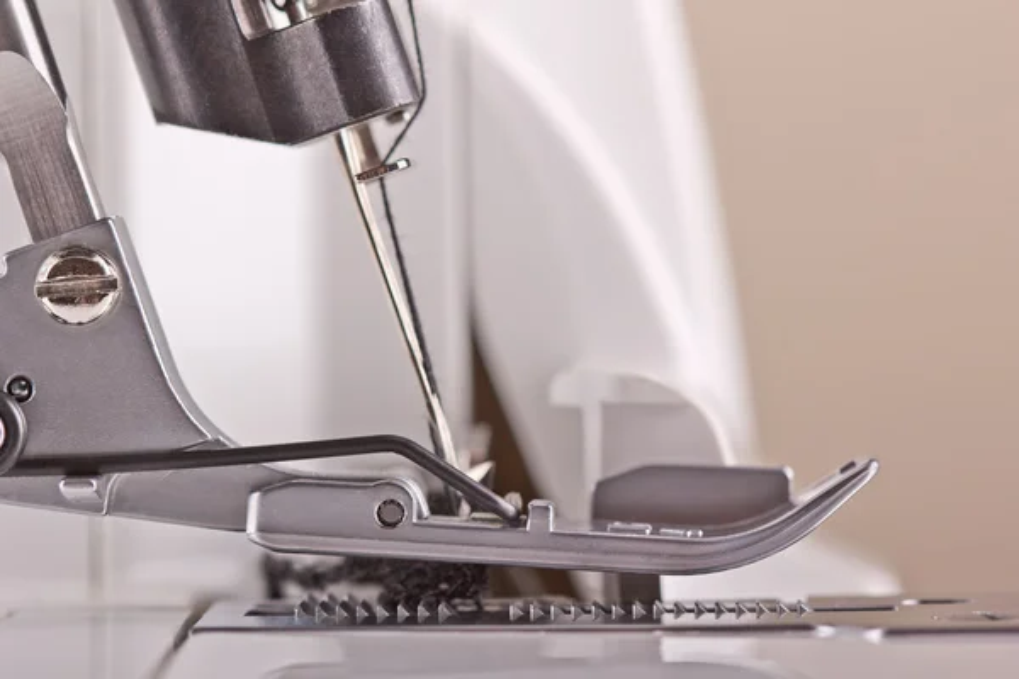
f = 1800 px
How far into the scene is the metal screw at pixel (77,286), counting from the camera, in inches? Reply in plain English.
Measured from the camera, the metal screw at pixel (77,286) is 4.8 in away.
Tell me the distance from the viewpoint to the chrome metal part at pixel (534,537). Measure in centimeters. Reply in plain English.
The chrome metal part at pixel (534,537) sits 12.2 cm from the camera.
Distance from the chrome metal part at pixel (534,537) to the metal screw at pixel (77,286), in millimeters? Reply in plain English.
The Euclidean distance from the metal screw at pixel (77,286) to the chrome metal part at pixel (534,537) measures 35 mm.
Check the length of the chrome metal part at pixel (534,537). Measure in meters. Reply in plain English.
Lengthwise, the chrome metal part at pixel (534,537) comes in at around 0.041 m.
